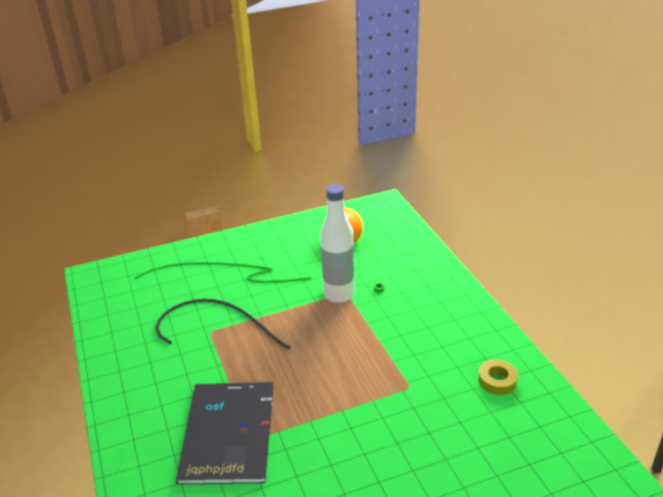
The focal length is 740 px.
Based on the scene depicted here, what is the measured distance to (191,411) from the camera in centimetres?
116.5

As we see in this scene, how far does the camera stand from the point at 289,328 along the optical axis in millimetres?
1332

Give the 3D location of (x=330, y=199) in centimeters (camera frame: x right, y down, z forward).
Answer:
(-0.1, -8.5, 127.2)

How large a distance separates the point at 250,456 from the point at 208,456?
0.06 m

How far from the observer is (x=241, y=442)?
1112 mm

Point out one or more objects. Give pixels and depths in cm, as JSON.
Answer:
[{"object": "book", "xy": [227, 434], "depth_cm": 112.6}]

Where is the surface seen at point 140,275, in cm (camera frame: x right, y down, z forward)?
(-38.3, 5.5, 147.0)

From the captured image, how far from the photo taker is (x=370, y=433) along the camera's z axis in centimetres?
113.3

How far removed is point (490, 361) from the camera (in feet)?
4.01

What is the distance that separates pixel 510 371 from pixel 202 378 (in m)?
0.51

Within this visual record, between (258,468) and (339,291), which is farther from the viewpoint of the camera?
(339,291)

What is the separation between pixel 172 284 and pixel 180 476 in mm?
475

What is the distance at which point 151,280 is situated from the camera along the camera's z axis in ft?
4.80

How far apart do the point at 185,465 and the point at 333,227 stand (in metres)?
0.47

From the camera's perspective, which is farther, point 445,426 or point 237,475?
point 445,426

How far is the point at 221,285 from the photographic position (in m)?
1.44

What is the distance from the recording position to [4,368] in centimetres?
255.9
